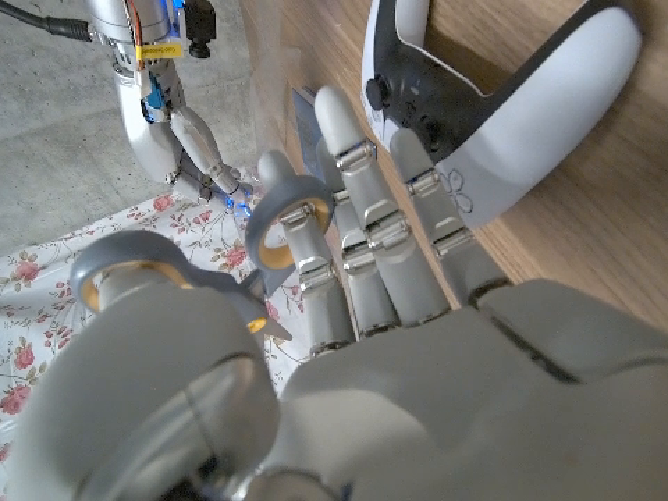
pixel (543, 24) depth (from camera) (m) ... 0.147
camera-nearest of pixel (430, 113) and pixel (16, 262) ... pixel (430, 113)
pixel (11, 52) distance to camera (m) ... 0.677
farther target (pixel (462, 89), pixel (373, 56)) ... pixel (373, 56)
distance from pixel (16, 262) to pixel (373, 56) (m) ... 1.130
